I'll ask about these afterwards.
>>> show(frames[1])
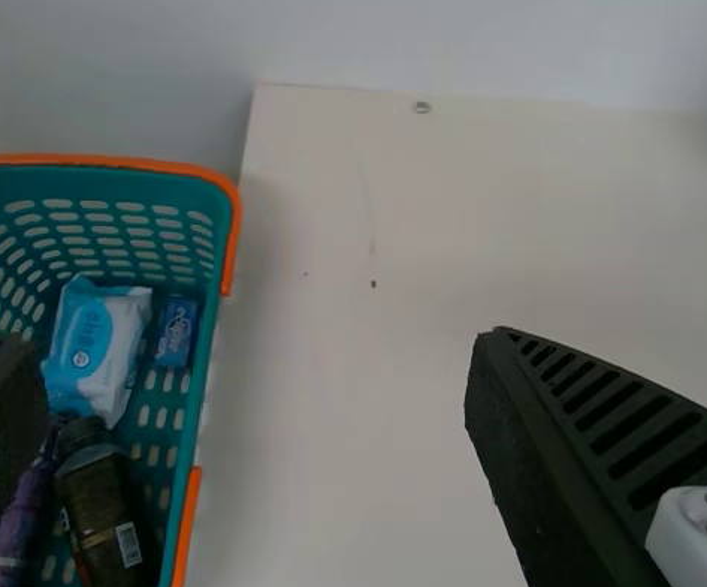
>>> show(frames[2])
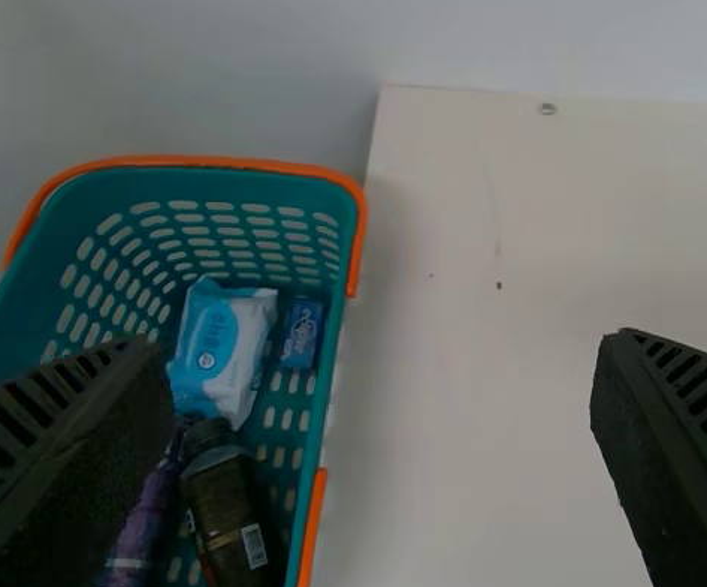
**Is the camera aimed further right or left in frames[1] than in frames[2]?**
right

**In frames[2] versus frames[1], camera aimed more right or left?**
left

